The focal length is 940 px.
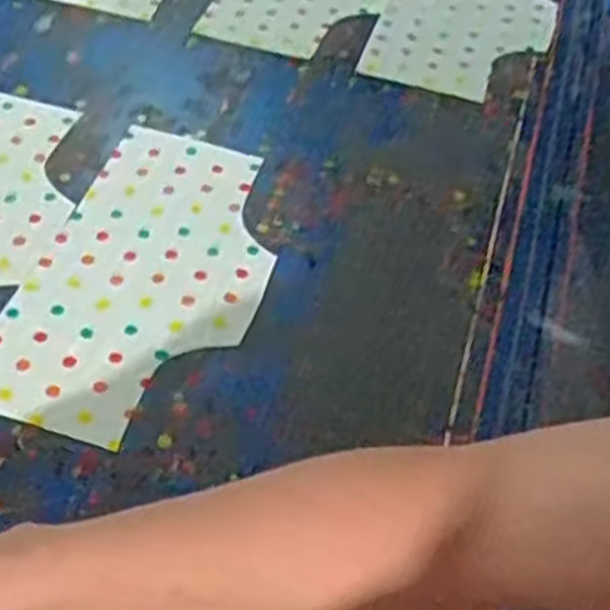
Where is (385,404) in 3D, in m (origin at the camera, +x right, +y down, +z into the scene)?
(0.056, 0.072, 0.669)

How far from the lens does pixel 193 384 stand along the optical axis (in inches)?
25.09

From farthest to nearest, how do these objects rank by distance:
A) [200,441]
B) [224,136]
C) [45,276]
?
[224,136] > [45,276] > [200,441]

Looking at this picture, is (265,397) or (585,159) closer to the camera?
(265,397)

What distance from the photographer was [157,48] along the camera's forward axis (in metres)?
0.94

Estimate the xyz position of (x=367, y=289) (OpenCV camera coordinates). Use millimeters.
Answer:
(46, -10, 724)

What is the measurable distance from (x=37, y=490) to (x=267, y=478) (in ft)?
0.64

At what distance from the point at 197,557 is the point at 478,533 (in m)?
0.13

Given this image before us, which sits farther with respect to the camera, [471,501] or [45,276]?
[45,276]

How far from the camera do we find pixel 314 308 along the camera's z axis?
70.3 cm

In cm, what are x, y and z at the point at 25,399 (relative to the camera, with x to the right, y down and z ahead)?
(-18.6, 6.3, 61.2)

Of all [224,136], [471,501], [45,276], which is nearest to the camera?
[471,501]

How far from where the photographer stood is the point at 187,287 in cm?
69.5

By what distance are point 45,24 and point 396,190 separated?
38.5 centimetres

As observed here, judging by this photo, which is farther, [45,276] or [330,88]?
[330,88]

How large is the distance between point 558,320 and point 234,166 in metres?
0.29

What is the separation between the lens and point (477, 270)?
757 millimetres

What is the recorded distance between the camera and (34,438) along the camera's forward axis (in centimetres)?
58.9

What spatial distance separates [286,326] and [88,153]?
24.4cm

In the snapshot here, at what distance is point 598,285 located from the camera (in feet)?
2.54

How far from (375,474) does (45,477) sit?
0.25m

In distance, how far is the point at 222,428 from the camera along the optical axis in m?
0.62

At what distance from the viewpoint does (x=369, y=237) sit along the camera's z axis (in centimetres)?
77.1
